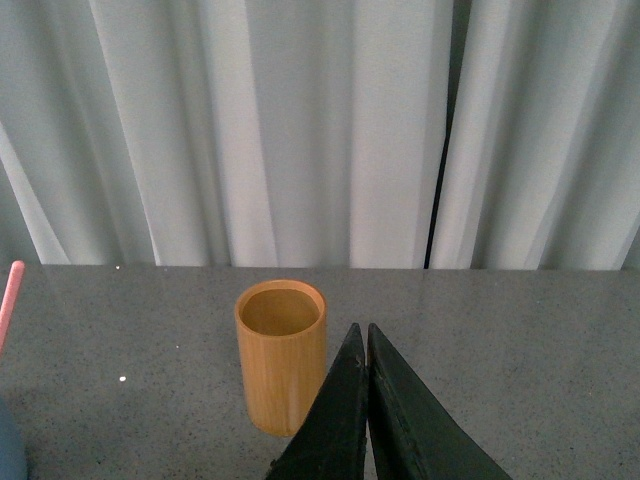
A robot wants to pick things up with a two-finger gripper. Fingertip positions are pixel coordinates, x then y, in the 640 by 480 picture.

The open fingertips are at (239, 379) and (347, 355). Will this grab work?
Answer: No

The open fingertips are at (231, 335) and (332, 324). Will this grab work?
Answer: Yes

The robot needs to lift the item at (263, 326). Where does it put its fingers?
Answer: [[231, 334], [332, 326]]

